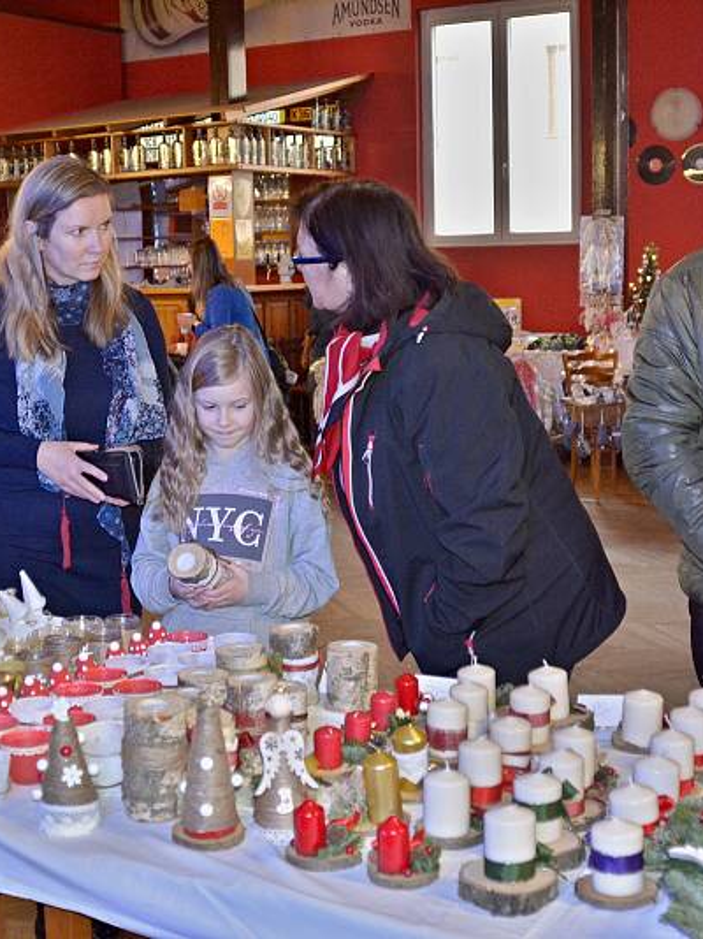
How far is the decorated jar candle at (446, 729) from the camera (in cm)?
200.0
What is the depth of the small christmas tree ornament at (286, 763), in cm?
189.6
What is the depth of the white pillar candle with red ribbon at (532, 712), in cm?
199.5
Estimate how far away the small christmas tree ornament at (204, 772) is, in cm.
185.9
